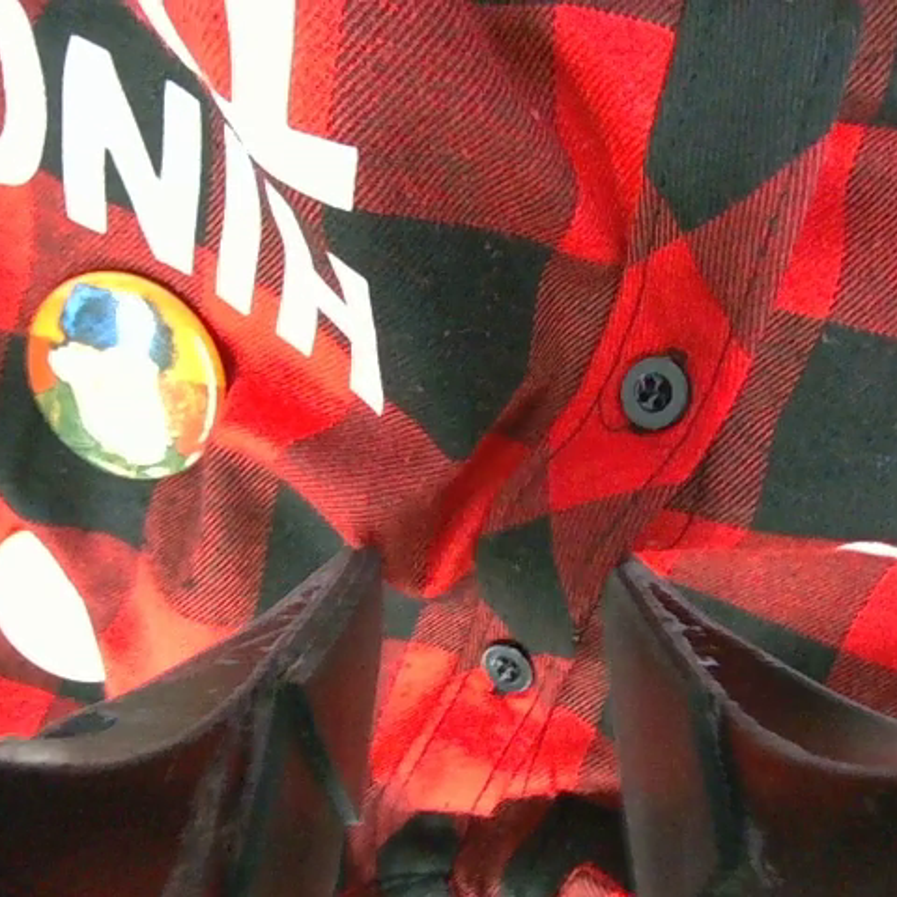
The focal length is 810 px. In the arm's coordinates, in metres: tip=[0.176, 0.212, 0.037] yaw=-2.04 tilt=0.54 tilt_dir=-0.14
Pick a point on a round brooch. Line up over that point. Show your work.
Round brooch: pixel (124, 374)
Going straight down, the gripper lands at: (490, 558)
Error right in the image ≈ -0.078 m
Error up in the image ≈ 0.029 m
Image right, in the arm's axes = (cos(yaw), sin(yaw)) = (cos(-2.04), sin(-2.04)) = (-0.452, -0.892)
Image up, in the arm's axes = (-sin(yaw), cos(yaw)) = (0.892, -0.452)
Move = error right × image right + error up × image up = -0.078 × (-0.452, -0.892) + 0.029 × (0.892, -0.452) = (0.061, 0.056) m
New position = tip + move = (0.176, 0.212) + (0.061, 0.056) = (0.237, 0.268) m
Length of the move = √(0.061² + 0.056²) = 0.083 m
Lined up before moving (within 0.02 m)? 0.083 ≥ 0.02, so no
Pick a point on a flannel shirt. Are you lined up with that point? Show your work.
Flannel shirt: pixel (464, 318)
Going straight down, the gripper lands at: (490, 558)
Error right in the image ≈ -0.004 m
Error up in the image ≈ 0.045 m
Image right, in the arm's axes = (cos(yaw), sin(yaw)) = (cos(-2.04), sin(-2.04)) = (-0.452, -0.892)
Image up, in the arm's axes = (-sin(yaw), cos(yaw)) = (0.892, -0.452)
Move = error right × image right + error up × image up = -0.004 × (-0.452, -0.892) + 0.045 × (0.892, -0.452) = (0.042, -0.017) m
New position = tip + move = (0.176, 0.212) + (0.042, -0.017) = (0.218, 0.195) m
Length of the move = √(0.042² + (-0.017)²) = 0.045 m
Lined up (within 0.02 m)? 0.045 ≥ 0.02, so no
